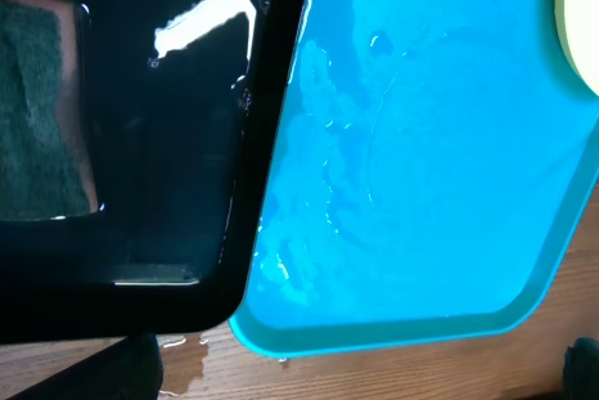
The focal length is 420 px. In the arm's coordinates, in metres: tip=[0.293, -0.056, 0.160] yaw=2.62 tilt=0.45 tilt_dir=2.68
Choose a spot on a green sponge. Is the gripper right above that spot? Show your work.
Green sponge: at (16, 184)
Going straight down, the gripper lands at: (232, 154)
Gap right in the image ~ -0.093 m
Gap up in the image ~ 0.004 m
Image right, in the arm's axes = (cos(yaw), sin(yaw)) = (cos(2.62), sin(2.62)) = (-0.867, 0.498)
Image up, in the arm's axes = (-sin(yaw), cos(yaw)) = (-0.498, -0.867)
Move = gap right * image right + gap up * image up = -0.093 * (-0.867, 0.498) + 0.004 * (-0.498, -0.867) = (0.079, -0.050) m
New position = tip + move = (0.293, -0.056) + (0.079, -0.050) = (0.372, -0.106) m
Distance to move = sqrt(0.079**2 + (-0.050)**2) = 0.093 m
Lined up (within 0.02 m)? 0.093 >= 0.02, so no
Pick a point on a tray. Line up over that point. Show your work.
Tray: at (449, 130)
Going straight down, the gripper lands at: (232, 154)
Gap right in the image ~ 0.146 m
Gap up in the image ~ -0.001 m
Image right, in the arm's axes = (cos(yaw), sin(yaw)) = (cos(2.62), sin(2.62)) = (-0.867, 0.498)
Image up, in the arm's axes = (-sin(yaw), cos(yaw)) = (-0.498, -0.867)
Move = gap right * image right + gap up * image up = 0.146 * (-0.867, 0.498) + (-0.001) * (-0.498, -0.867) = (-0.126, 0.074) m
New position = tip + move = (0.293, -0.056) + (-0.126, 0.074) = (0.167, 0.018) m
Distance to move = sqrt((-0.126)**2 + 0.074**2) = 0.146 m
Lined up to begin with (within 0.02 m)? 0.146 >= 0.02, so no
